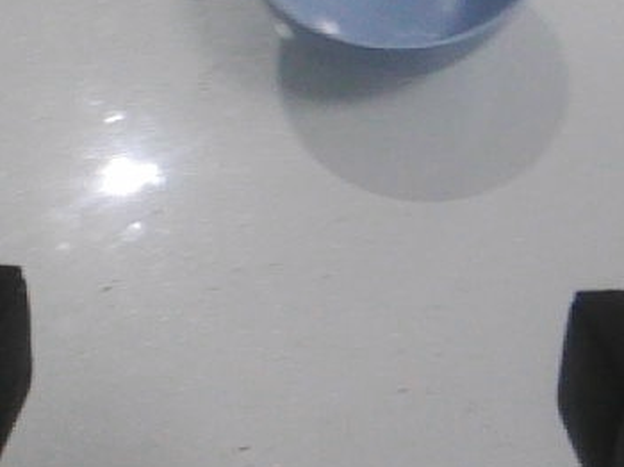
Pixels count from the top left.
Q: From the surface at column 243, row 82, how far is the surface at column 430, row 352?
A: The distance from the surface at column 243, row 82 to the surface at column 430, row 352 is 0.150m.
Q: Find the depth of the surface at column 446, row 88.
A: The distance from the camera to the surface at column 446, row 88 comes out to 0.403m.
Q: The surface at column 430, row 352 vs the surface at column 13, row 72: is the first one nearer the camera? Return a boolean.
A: true
